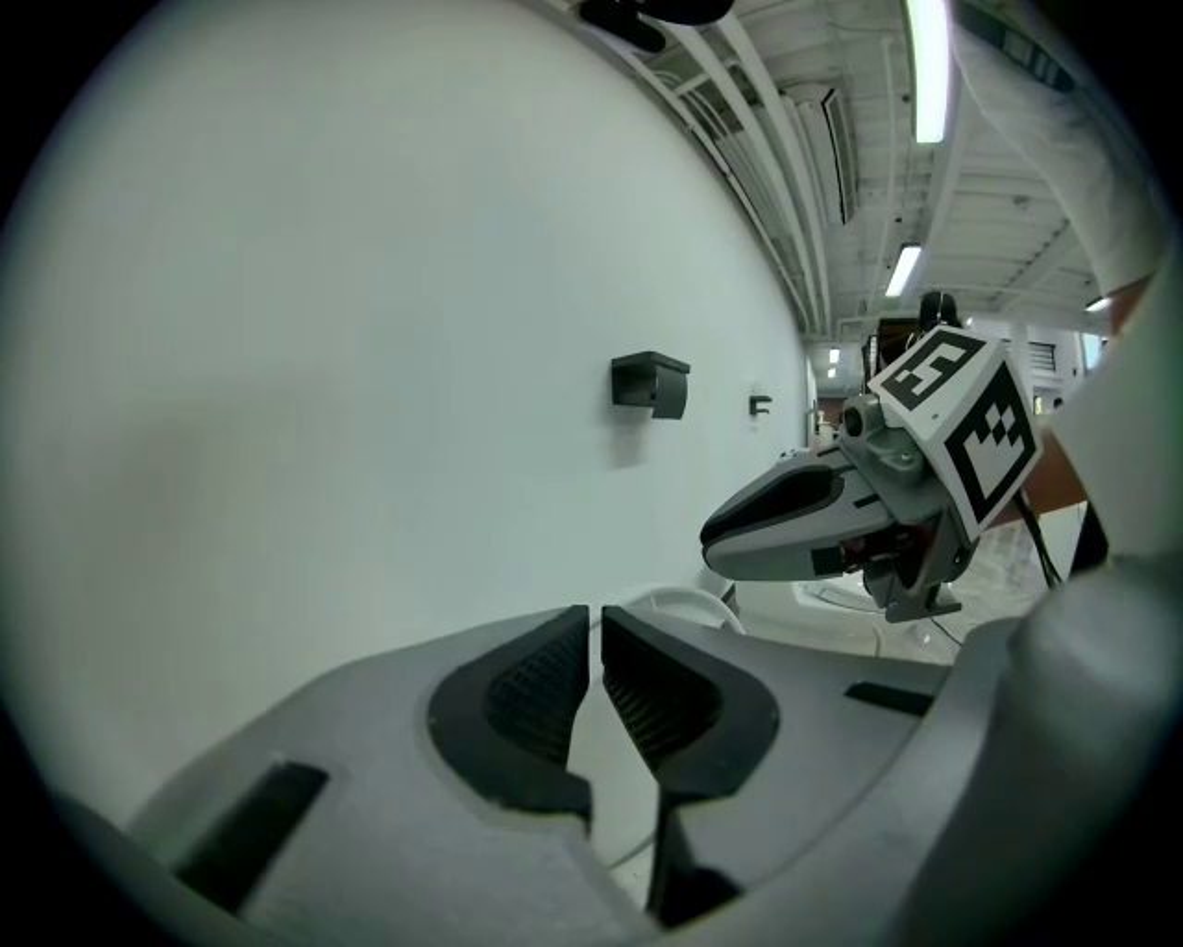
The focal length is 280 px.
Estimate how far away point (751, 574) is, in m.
0.135
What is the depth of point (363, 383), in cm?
28.1
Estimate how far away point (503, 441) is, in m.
0.428
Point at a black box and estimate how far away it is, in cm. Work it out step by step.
Position in the image: (651, 383)
Edges: (649, 352), (649, 407)
Apparent size = 407 - 352 = 55 px
Real size: about 10.9 cm
Distance from the camera = focal length * real size / apparent size = 280 * 10.9 / 55 = 55.5 cm
